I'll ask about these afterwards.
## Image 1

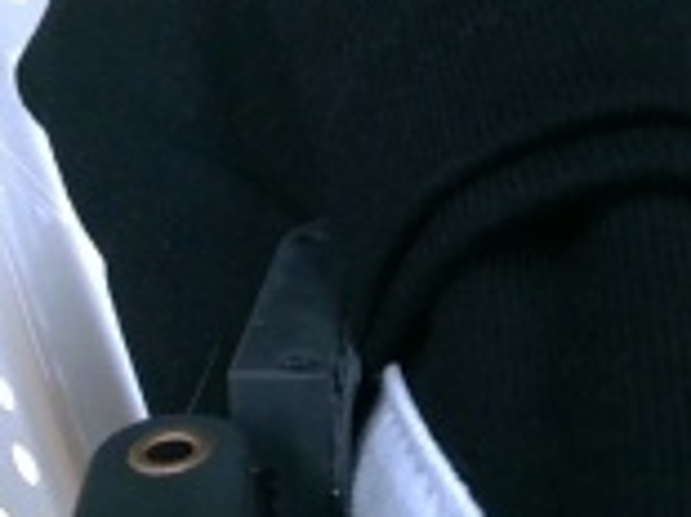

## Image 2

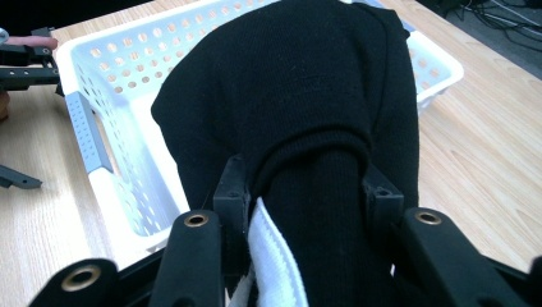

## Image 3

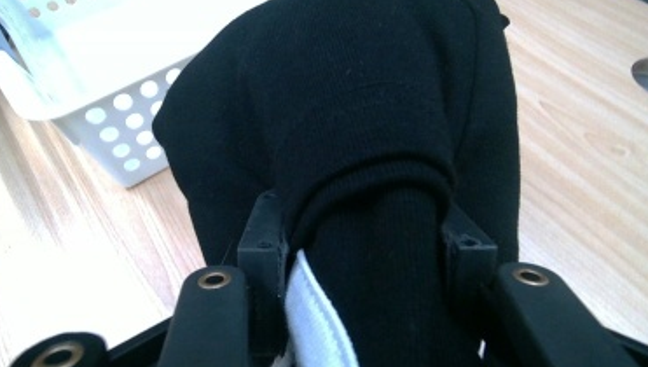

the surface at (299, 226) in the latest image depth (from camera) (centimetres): 8.0
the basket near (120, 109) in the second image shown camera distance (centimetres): 31.1
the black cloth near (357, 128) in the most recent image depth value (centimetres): 8.0
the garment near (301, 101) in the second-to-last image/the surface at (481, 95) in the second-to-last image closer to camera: garment near (301, 101) in the second-to-last image
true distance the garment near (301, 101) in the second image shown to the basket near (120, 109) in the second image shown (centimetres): 29.3
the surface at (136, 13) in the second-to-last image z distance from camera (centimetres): 41.2
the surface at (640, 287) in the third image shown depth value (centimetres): 22.2
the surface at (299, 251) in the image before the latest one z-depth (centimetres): 7.0
